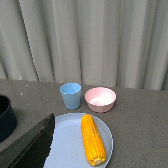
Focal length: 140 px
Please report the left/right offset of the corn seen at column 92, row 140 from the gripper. Left by 2.2 cm
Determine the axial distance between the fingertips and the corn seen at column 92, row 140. 16.3 cm
